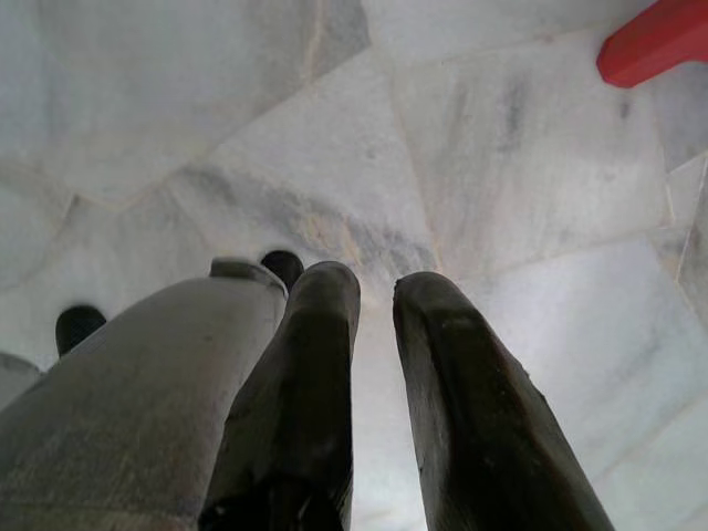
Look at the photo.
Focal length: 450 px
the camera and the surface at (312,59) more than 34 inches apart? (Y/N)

N

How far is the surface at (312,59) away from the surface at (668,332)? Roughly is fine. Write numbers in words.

twenty-eight inches

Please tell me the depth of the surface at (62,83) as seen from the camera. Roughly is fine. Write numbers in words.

twenty-five inches

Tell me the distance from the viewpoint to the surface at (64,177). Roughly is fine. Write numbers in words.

twenty-five inches

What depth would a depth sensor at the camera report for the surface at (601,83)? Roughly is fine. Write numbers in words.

twenty-seven inches

